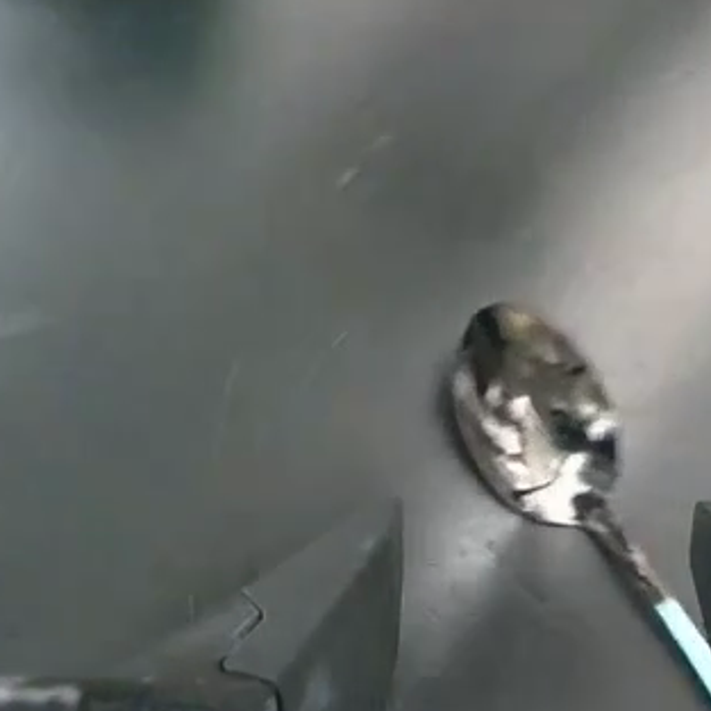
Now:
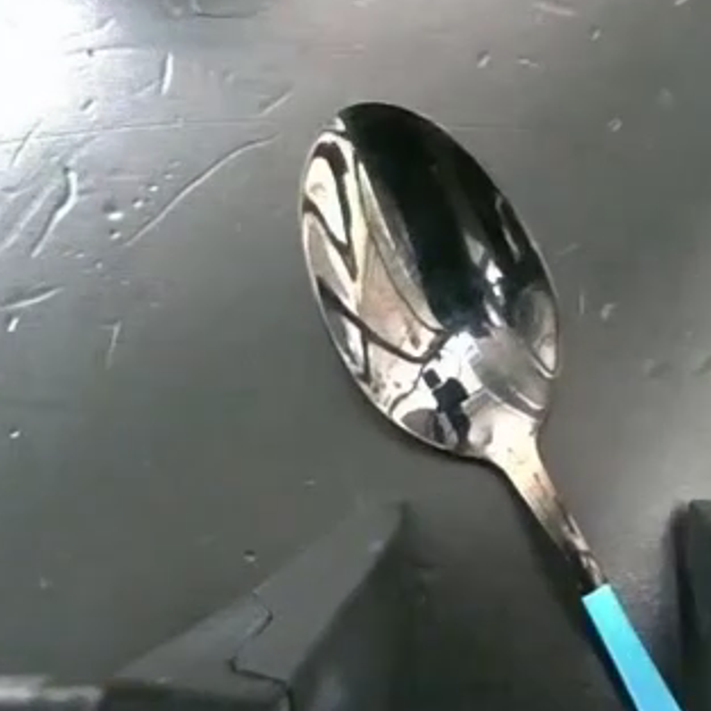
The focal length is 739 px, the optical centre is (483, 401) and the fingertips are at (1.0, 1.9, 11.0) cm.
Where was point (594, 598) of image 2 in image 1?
[666, 609]
